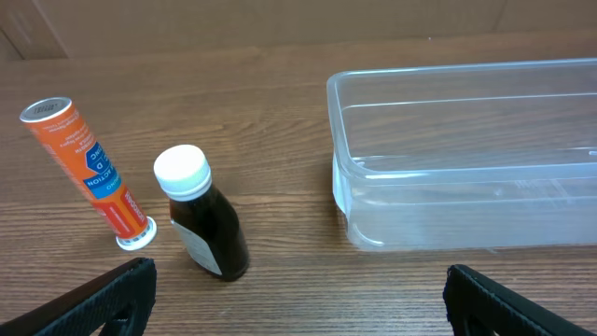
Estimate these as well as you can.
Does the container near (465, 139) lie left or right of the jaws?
right

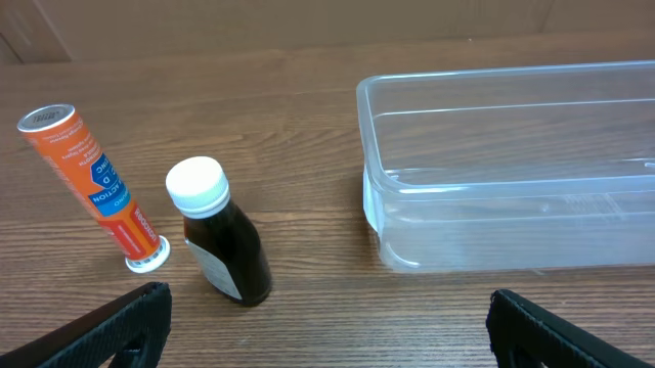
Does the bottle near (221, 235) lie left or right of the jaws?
left

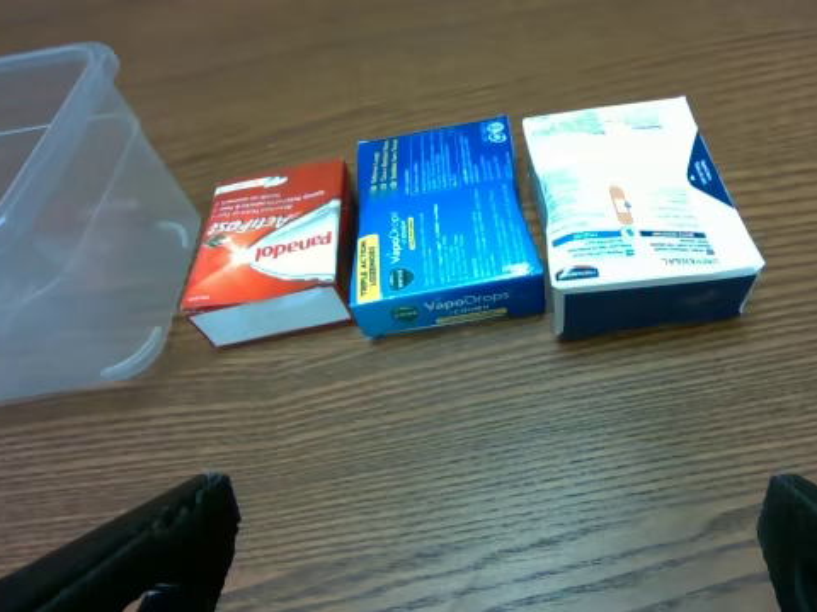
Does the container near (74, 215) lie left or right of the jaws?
left

